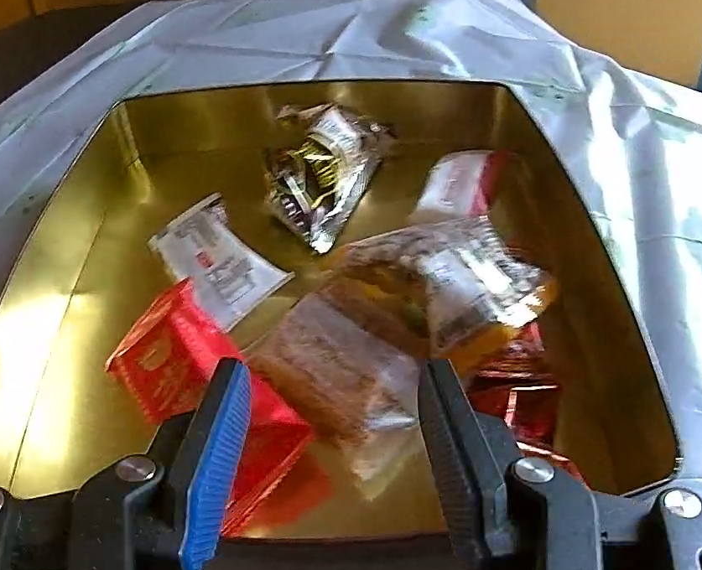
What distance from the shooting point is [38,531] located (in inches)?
2.59

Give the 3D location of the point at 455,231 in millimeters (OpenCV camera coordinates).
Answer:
(46, -23, 225)

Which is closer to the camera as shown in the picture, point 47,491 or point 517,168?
point 47,491

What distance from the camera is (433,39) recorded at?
1.510 feet

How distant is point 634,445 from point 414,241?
12.9 centimetres

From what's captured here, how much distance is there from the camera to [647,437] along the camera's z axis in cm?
16.9

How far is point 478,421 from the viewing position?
0.10 metres

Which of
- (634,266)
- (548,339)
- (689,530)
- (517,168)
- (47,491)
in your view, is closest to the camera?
(689,530)

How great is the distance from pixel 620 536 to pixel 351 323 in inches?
6.26

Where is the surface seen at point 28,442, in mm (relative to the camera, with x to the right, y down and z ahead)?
(-153, 80, 205)

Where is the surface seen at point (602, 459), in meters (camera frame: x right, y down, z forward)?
(0.110, 0.078, 0.198)

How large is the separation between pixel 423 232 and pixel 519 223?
97 millimetres

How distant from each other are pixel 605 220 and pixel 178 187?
0.919 ft

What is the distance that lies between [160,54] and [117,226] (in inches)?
10.41

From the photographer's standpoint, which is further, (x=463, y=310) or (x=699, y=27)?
(x=699, y=27)

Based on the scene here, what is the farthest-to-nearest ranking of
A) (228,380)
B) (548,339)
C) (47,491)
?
(548,339)
(47,491)
(228,380)

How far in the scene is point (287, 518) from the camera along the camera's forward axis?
193mm

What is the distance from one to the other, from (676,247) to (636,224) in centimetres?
3.4

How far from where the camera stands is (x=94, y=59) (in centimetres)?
47.6

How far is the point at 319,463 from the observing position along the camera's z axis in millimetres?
206

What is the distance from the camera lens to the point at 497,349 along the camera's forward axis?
7.93 inches

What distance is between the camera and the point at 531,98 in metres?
0.40

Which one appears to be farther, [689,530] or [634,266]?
[634,266]
